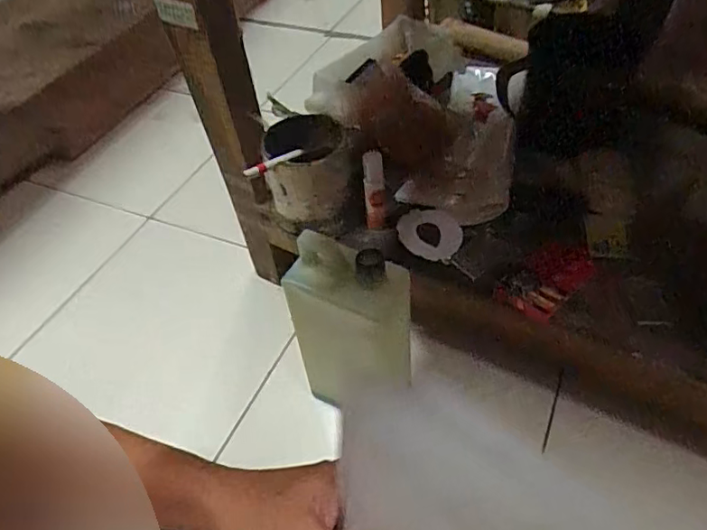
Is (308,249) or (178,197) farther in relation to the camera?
(178,197)

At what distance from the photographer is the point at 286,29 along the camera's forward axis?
4.515ft

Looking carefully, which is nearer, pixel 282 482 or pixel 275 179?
pixel 282 482

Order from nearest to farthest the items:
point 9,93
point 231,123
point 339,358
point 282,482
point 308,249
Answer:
point 282,482, point 308,249, point 339,358, point 231,123, point 9,93

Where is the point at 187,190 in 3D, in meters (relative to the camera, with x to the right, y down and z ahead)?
(-0.247, -0.110, 0.832)

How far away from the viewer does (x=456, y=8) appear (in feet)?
3.314

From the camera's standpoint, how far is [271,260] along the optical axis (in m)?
0.673

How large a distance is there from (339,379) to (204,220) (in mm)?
377

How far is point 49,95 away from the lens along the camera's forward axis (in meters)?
1.211

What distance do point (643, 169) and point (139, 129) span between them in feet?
3.010

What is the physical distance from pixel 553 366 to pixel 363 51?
0.495 metres

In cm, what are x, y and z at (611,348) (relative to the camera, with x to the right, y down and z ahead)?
(22.5, 7.2, 46.6)

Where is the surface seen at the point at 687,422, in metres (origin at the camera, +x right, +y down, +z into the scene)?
(0.299, 0.141, 0.476)

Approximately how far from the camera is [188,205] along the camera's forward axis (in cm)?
82.3

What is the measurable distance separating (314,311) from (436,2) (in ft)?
2.383

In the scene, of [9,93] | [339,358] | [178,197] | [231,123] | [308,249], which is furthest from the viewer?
[9,93]

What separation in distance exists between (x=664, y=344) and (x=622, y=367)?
0.040 metres

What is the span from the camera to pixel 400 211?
0.591 m

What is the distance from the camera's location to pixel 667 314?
1.494ft

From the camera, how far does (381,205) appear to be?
56.6cm

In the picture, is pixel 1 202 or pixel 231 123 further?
pixel 1 202

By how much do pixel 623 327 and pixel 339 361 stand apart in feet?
0.826

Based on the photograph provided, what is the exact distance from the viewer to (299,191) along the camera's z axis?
52.9 cm
